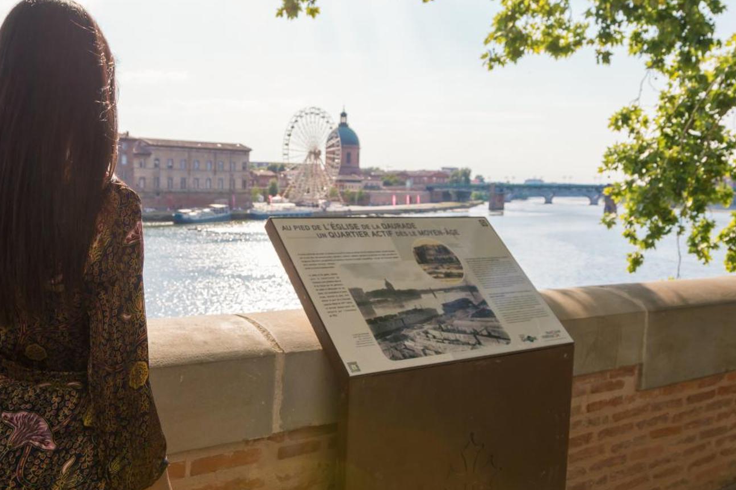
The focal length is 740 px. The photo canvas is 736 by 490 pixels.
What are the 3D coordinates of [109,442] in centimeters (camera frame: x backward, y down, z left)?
(-130, 36, 47)

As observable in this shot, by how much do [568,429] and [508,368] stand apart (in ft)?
1.55

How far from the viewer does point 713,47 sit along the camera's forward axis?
972 centimetres

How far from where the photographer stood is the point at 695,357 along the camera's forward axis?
363 centimetres

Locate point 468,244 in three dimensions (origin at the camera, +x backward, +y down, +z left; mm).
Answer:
(-2653, -4, -347)

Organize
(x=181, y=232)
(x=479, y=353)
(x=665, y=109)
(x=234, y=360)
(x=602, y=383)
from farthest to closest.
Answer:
(x=181, y=232)
(x=665, y=109)
(x=602, y=383)
(x=479, y=353)
(x=234, y=360)

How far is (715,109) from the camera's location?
1002cm

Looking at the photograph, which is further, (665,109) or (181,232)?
(181,232)

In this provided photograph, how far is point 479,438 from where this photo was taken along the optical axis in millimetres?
2422

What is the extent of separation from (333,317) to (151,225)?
210 ft

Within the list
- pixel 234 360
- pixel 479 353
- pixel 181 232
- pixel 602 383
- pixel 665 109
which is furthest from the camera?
pixel 181 232

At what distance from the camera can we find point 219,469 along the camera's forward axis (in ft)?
6.85

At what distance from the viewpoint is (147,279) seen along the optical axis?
37.6 m

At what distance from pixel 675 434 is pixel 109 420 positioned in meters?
3.10

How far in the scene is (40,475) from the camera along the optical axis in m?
1.26

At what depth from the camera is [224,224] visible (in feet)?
225

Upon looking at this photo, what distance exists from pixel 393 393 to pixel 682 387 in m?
2.05

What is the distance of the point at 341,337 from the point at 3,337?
3.32 feet

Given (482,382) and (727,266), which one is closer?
(482,382)

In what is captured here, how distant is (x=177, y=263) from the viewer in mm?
42904

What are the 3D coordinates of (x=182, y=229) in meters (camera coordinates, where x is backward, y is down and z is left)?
(-62.71, -1.34, 16.08)

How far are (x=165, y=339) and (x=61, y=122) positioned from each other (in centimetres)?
88

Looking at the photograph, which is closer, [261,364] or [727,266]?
[261,364]
